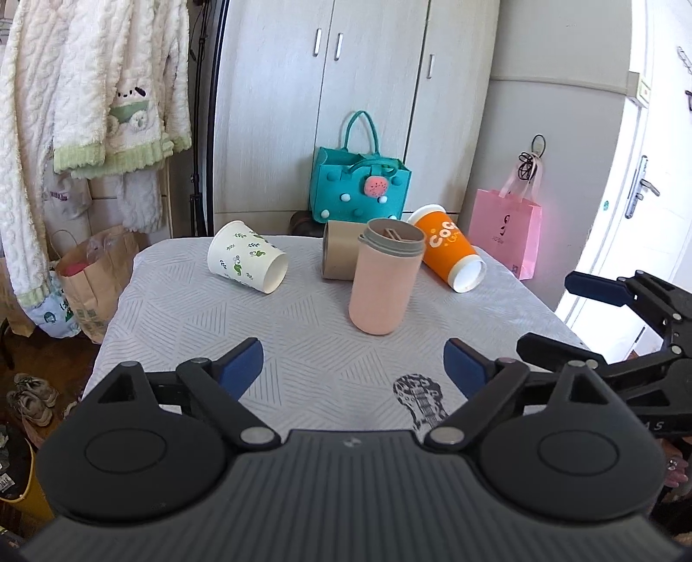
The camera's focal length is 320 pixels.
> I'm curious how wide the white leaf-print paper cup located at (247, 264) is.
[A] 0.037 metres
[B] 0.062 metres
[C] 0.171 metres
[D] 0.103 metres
B
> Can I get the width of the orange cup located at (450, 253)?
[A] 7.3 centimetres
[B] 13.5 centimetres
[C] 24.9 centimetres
A
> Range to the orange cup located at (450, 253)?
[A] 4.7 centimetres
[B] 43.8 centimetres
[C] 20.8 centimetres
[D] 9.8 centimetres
B
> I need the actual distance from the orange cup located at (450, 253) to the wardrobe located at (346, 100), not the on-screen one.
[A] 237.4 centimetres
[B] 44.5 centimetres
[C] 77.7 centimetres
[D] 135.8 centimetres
C
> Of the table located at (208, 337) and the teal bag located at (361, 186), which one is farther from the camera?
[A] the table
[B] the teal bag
B
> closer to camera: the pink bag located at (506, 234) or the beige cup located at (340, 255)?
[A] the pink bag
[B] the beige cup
B
